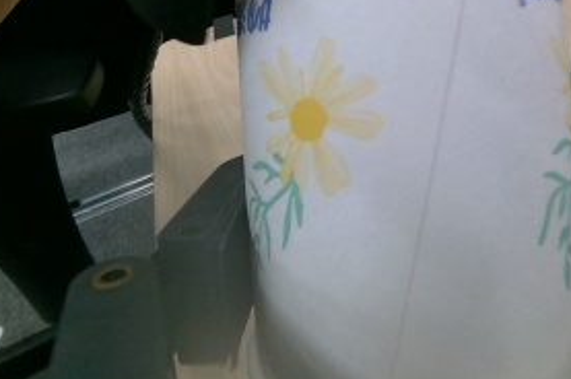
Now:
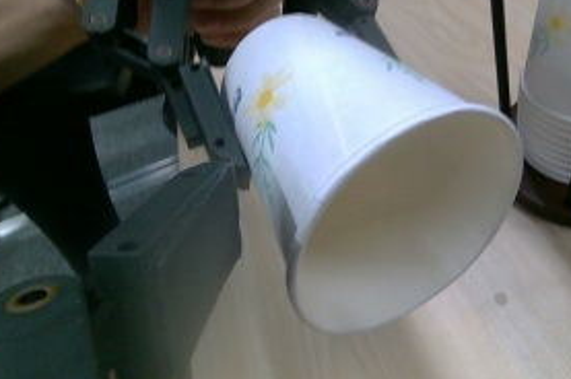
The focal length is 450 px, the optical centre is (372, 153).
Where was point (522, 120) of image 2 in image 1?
hidden
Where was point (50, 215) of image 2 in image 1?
[3, 244]
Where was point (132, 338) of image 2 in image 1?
on the gripper
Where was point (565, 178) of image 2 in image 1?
out of view
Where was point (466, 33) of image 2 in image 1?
hidden
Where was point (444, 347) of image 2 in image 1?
out of view
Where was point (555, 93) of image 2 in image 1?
out of view
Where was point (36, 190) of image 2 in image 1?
out of view
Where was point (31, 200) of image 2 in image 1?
out of view
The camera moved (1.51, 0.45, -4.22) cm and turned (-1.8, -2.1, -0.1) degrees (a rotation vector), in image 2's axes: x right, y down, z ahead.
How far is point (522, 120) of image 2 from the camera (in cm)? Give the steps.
Same point in image 1: hidden, so can't triangulate
Estimated depth ≈ 24.2 cm
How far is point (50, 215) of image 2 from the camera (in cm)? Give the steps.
Same point in image 1: (3, 244)
Lens distortion: small
Without the rotation = (3, 244) rotated by (1.8, 2.1, 0.1) degrees = (32, 226)
Shift in x = 32 − 50 = -18 px
Pixels from centre = 32 − 372 = -340 px
Depth = (focal length × move right − pixels from centre × move ahead) ÷ shift = (450 × 1.51 − (-340) × (-4.22)) ÷ (-18) = (679.5 − 1434.8) ÷ (-18) = -755.3 ÷ (-18) = 42.0 cm
